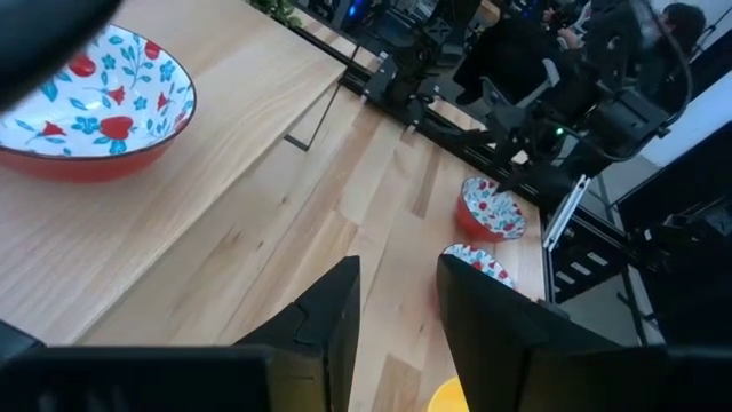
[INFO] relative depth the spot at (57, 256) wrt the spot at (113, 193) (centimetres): -3
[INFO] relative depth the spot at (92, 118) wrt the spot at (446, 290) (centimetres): 14
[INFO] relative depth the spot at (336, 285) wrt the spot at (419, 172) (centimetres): -56
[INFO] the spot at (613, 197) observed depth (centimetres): 297
